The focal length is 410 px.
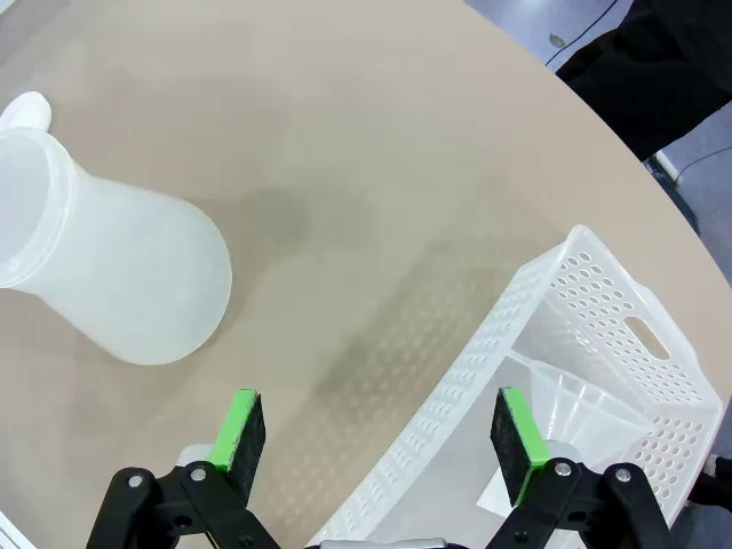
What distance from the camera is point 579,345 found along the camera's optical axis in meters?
0.292

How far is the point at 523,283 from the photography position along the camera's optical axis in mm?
249

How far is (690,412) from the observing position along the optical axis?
261 mm

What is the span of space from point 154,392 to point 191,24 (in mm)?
282

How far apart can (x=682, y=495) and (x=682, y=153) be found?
6.191ft

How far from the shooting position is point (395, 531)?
249 millimetres

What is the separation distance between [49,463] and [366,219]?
0.292 meters

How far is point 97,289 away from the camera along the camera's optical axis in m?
0.121

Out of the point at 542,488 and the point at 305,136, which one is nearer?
the point at 542,488

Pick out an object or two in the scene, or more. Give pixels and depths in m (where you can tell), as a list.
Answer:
- clear funnel (577, 400)
- translucent white conical flask (126, 281): 0.136 m

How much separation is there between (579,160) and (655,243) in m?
0.111

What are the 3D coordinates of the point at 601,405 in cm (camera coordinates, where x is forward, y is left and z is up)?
(28.7, -18.6, -10.1)

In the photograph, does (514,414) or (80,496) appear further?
(80,496)

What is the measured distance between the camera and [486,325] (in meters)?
0.262

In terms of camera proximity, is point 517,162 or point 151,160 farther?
point 517,162

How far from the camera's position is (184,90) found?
262 millimetres

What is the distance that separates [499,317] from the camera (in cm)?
24.7

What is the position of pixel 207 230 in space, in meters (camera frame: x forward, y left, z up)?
(0.229, 0.095, 0.029)
